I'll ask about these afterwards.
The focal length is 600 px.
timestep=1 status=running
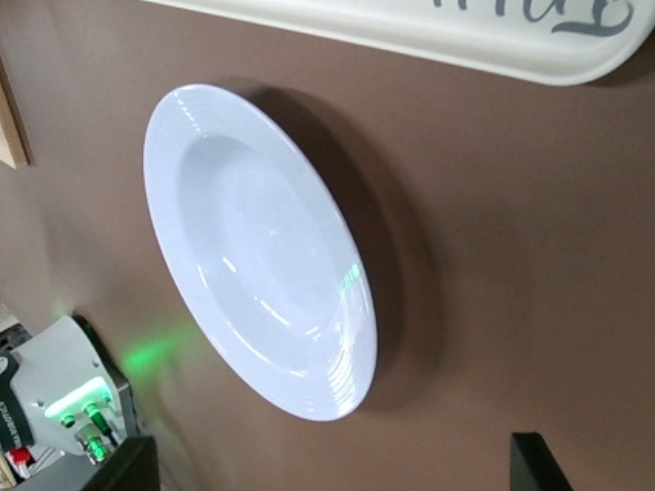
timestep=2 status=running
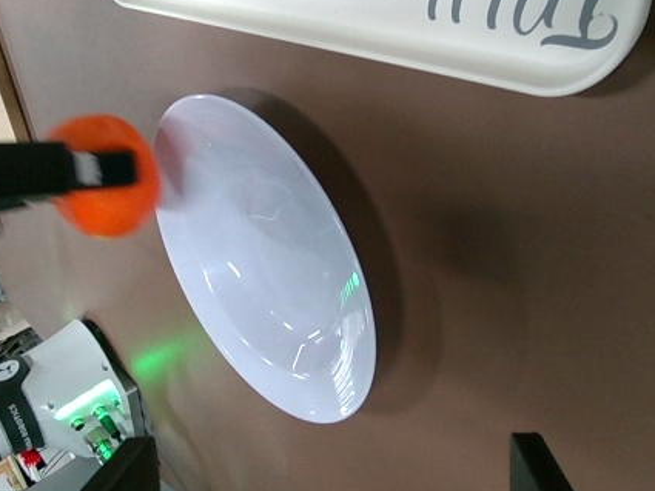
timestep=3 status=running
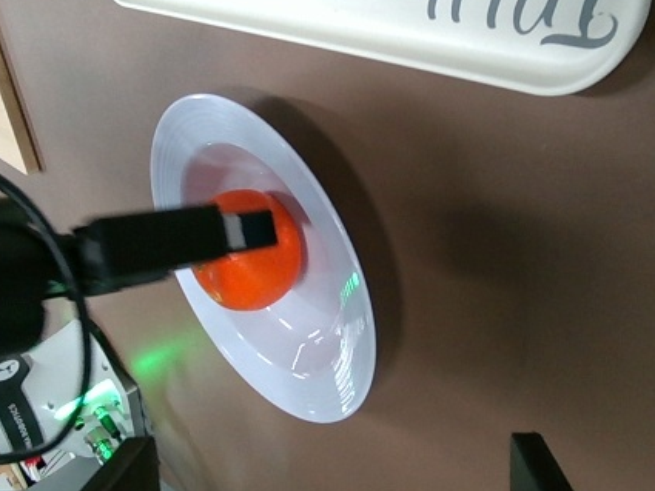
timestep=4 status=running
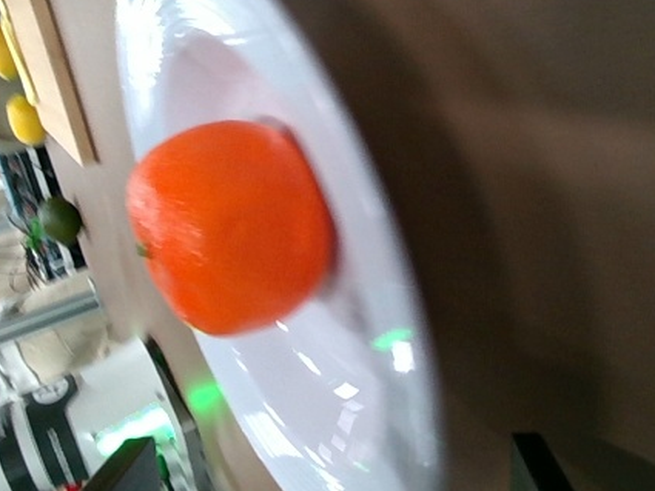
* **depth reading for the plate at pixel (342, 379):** 22.2 cm
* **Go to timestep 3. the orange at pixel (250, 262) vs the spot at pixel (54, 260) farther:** the orange at pixel (250, 262)
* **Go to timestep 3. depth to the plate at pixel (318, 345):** 38.5 cm
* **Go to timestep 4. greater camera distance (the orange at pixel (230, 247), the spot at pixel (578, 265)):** the orange at pixel (230, 247)
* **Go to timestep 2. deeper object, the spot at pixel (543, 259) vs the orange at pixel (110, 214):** the orange at pixel (110, 214)
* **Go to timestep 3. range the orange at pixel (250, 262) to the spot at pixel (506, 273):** 14.8 cm
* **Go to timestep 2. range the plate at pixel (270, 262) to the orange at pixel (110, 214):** 10.7 cm
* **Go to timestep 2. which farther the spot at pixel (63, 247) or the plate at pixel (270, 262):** the spot at pixel (63, 247)
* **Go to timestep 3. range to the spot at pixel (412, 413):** 36.8 cm
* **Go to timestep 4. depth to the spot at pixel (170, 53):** 21.8 cm
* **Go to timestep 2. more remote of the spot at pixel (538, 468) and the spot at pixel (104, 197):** the spot at pixel (104, 197)
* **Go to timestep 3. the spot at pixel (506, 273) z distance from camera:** 26.7 cm
